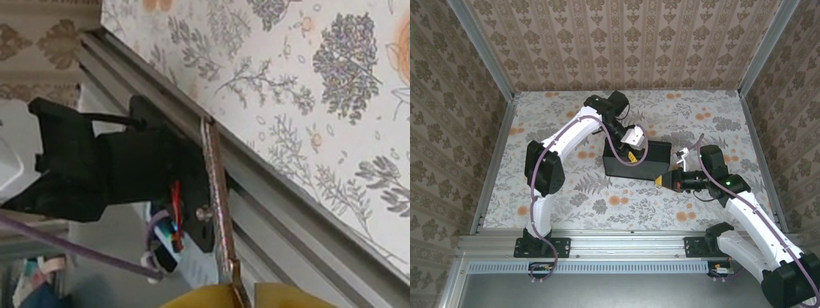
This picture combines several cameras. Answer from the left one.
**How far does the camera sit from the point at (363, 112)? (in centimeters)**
approx. 33.7 centimeters

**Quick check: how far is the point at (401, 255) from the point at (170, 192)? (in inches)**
approx. 10.2 inches

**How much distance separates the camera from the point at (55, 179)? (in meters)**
approx. 0.473 meters

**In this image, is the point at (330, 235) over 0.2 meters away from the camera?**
yes

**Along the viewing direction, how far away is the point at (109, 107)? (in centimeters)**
approx. 72.4 centimeters

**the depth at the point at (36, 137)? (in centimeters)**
approx. 46.8 centimeters

